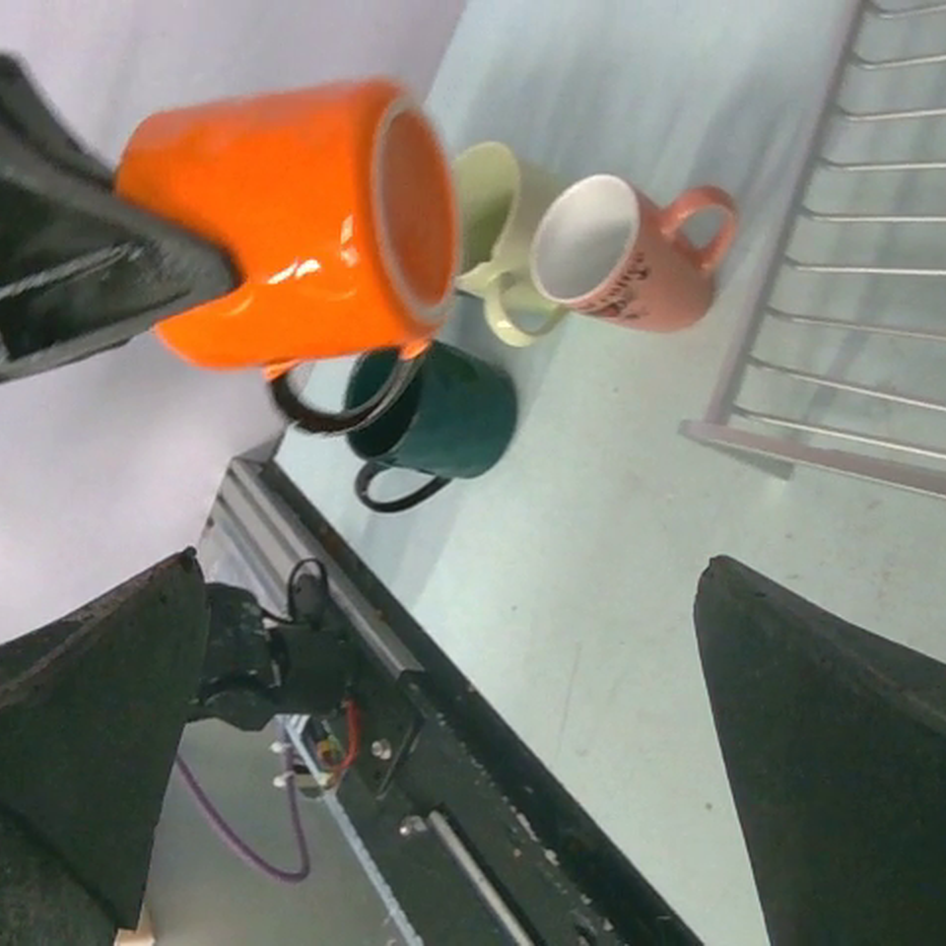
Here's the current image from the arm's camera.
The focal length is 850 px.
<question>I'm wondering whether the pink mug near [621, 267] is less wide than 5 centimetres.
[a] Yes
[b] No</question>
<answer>b</answer>
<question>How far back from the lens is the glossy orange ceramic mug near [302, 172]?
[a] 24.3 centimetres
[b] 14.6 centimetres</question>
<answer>a</answer>
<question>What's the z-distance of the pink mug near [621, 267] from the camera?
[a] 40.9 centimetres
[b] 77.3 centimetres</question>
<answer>a</answer>
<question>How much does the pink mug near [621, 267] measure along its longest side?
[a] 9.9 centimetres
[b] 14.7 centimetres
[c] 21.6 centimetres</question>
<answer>a</answer>
